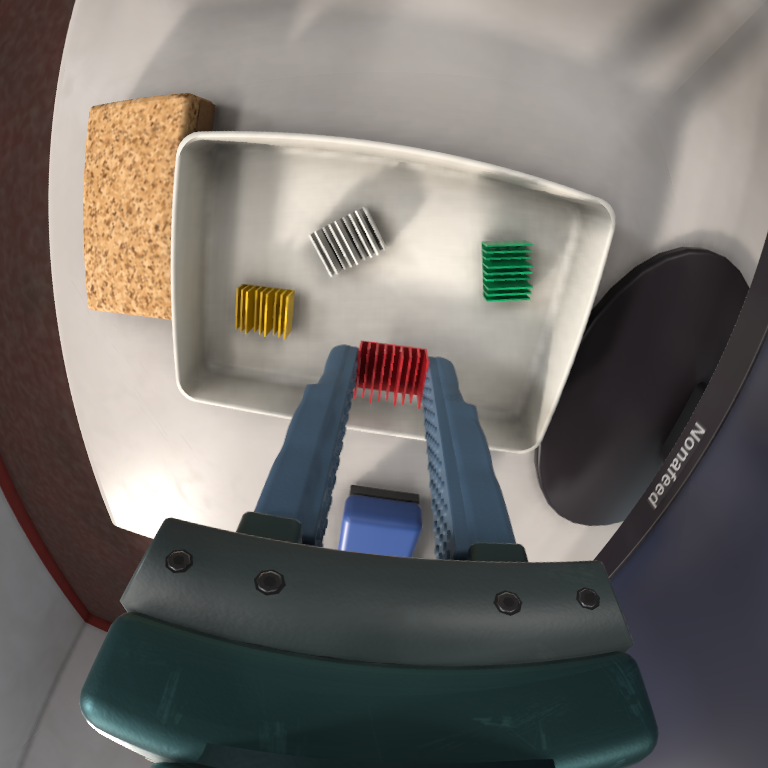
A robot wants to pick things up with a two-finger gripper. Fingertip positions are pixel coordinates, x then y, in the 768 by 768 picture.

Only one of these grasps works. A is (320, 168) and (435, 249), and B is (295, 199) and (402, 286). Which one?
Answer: B

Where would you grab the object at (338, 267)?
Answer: [[327, 198], [370, 281]]

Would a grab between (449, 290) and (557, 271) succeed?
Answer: No

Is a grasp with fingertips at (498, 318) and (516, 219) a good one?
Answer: Yes

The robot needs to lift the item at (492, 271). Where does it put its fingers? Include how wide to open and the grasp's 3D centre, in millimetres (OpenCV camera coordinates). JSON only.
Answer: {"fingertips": [[467, 304], [544, 236]], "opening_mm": 52, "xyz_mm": [59, -55, 181]}

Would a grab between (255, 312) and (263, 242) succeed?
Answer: No

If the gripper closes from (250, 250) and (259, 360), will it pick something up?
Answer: Yes

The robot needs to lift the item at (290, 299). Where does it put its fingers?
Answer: [[264, 349], [269, 264]]

